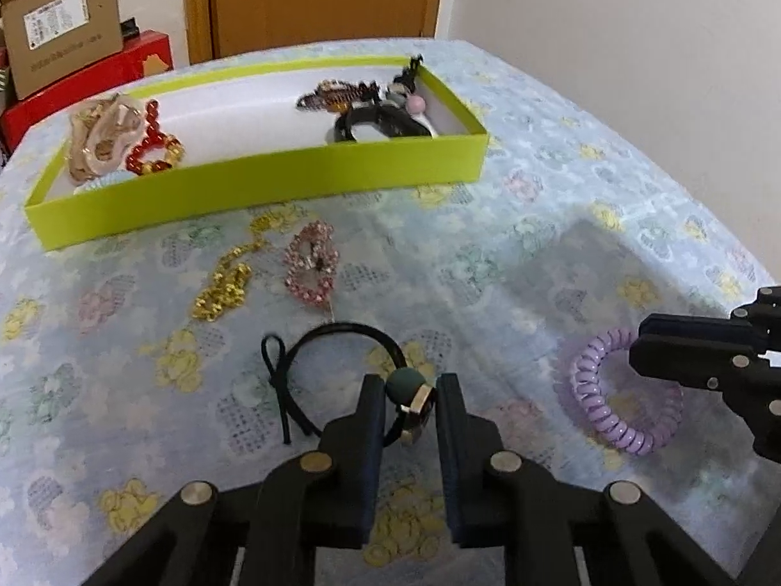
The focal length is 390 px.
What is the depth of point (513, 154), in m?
0.265
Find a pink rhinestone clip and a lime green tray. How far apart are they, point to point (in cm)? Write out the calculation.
Pink rhinestone clip: at (312, 260), depth ~ 17.5 cm
Lime green tray: at (260, 187), depth ~ 18.9 cm
Offset across the image ~ 5.1 cm
Depth offset = 18.9 - 17.5 = 1.4 cm
Distance = sqrt(offset across the image**2 + depth offset**2) = sqrt(5.1**2 + 1.4**2) = 5.3 cm
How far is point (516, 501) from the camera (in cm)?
6.6
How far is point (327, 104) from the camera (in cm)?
27.3
